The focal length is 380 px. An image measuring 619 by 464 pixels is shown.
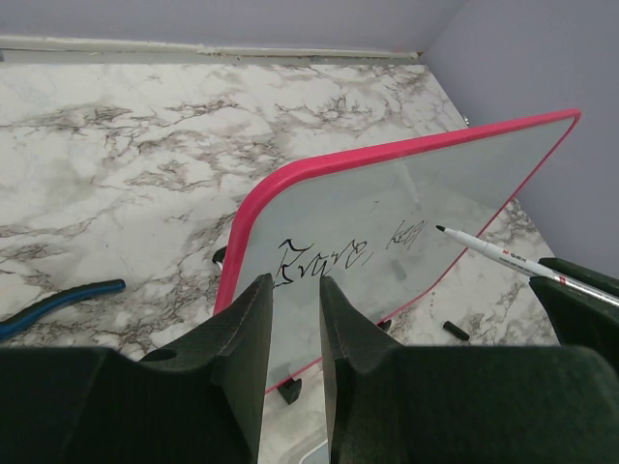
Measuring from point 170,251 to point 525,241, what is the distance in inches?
25.66

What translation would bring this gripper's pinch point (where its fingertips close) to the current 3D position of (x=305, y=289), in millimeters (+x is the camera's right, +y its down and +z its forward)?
(2, 12, 74)

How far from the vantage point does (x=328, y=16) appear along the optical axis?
629 millimetres

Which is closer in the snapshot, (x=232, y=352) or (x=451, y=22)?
(x=232, y=352)

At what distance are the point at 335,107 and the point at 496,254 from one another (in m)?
0.446

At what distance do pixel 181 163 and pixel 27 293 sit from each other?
0.665ft

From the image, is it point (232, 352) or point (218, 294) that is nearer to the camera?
point (232, 352)

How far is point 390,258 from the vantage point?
281 mm

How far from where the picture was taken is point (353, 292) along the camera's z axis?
11.26 inches

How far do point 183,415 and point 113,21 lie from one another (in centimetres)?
54.0

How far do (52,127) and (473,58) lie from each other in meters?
0.793

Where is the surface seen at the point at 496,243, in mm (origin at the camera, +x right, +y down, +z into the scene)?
(331, 12, 677)

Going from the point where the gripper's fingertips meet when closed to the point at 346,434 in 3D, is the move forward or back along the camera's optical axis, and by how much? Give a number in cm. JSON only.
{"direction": "back", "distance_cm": 8.8}

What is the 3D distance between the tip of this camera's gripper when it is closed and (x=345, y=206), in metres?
0.051

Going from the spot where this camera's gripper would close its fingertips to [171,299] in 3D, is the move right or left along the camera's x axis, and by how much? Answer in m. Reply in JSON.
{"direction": "left", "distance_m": 0.132}

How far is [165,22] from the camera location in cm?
48.9

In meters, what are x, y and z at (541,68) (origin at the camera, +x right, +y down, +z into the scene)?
(0.438, -0.323, 0.718)

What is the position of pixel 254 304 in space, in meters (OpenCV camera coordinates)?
(-0.017, 0.020, 0.113)

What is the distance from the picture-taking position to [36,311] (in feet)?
1.001

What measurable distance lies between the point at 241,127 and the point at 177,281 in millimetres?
237

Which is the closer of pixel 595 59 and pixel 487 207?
pixel 487 207

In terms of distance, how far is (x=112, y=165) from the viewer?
1.319 ft

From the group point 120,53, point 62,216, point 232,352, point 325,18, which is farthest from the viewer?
point 325,18

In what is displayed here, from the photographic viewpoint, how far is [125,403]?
0.132 feet

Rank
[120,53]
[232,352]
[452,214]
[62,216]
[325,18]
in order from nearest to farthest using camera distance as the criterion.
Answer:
[232,352] → [452,214] → [62,216] → [120,53] → [325,18]

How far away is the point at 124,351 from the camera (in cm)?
33.3

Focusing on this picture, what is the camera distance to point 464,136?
207mm
